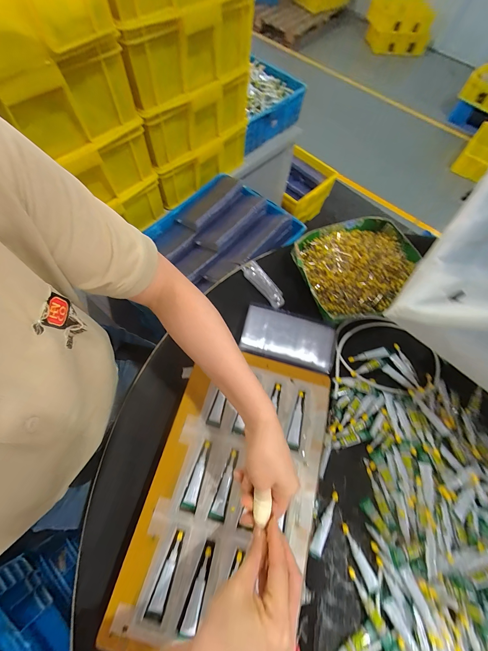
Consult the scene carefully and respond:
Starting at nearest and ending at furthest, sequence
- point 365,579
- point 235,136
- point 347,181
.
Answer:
point 365,579 → point 235,136 → point 347,181

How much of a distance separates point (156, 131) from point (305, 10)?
1.53m

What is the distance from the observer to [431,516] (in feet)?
1.17

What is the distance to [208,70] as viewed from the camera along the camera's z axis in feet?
1.88

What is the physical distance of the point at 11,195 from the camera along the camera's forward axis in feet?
0.51

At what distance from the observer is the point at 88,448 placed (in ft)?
1.06

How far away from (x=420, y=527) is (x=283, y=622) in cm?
27.3

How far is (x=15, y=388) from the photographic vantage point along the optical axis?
180 mm

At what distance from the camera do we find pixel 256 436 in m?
0.27

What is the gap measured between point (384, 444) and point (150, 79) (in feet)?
2.76

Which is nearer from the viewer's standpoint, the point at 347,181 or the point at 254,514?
the point at 254,514

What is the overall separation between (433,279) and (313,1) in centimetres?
178.9

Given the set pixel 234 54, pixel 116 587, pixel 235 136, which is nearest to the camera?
pixel 116 587

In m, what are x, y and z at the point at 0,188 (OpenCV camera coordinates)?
(-0.145, -0.082, 0.148)

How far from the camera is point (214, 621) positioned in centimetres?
21.7

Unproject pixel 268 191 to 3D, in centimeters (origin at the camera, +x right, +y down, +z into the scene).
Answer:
(11.8, -64.6, 120.0)

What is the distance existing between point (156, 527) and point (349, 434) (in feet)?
1.04

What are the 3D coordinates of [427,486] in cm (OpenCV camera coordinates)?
(27.4, 24.1, 37.3)

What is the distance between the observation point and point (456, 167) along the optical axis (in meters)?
1.92

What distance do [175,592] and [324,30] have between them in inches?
85.70

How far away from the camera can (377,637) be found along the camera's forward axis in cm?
32.5

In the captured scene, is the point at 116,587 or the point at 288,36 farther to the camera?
the point at 288,36

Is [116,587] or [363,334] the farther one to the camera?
[363,334]
